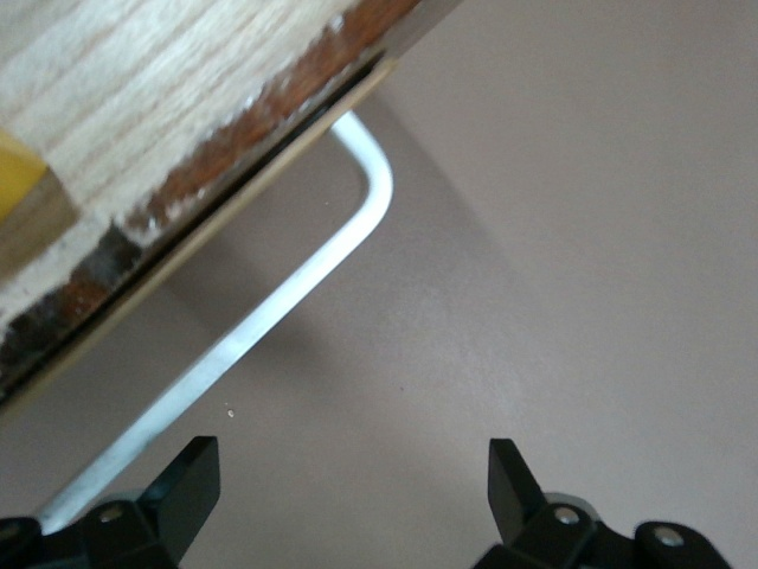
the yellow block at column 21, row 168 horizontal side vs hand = left
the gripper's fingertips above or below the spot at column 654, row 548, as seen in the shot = above
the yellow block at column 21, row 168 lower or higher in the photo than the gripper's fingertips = higher
